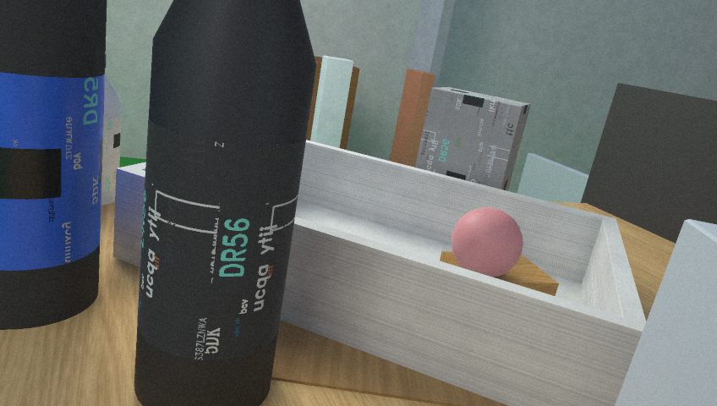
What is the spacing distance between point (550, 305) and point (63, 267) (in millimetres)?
298

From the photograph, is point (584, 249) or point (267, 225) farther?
point (584, 249)

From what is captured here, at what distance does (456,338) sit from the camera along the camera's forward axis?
339mm

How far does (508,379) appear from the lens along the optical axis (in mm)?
333

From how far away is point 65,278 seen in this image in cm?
33.7

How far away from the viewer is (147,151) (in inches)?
9.92

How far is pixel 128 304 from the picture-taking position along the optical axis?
0.375 m

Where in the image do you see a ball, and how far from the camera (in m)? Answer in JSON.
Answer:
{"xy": [487, 241], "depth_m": 0.407}

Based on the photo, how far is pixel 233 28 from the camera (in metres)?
0.221

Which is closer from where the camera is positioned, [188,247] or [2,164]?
[188,247]

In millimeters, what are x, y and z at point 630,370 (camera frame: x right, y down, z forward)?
(108, 67, 212)

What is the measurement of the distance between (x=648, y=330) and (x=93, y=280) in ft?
1.088

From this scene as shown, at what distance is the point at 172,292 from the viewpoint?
0.832 feet

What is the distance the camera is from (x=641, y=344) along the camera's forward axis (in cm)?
20.8

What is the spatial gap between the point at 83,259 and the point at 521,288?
279 mm

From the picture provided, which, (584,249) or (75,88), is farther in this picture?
(584,249)

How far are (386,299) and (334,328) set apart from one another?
0.154 ft

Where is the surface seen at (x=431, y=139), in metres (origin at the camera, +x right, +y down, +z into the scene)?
(0.081, -0.070, 0.595)
